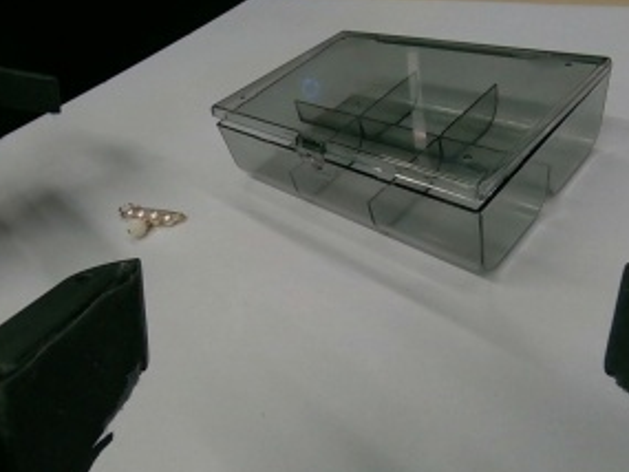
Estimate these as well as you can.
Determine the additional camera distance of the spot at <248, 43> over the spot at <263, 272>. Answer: 27.4 centimetres
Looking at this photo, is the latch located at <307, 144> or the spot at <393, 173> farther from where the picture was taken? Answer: The latch located at <307, 144>
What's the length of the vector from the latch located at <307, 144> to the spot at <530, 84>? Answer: 12.8 centimetres
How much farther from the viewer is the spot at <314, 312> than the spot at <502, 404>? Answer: 5.6 centimetres
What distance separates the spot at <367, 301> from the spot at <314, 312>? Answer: 2.6 centimetres
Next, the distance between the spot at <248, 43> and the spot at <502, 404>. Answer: 47.3 centimetres
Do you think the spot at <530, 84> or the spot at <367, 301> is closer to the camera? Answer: The spot at <367, 301>
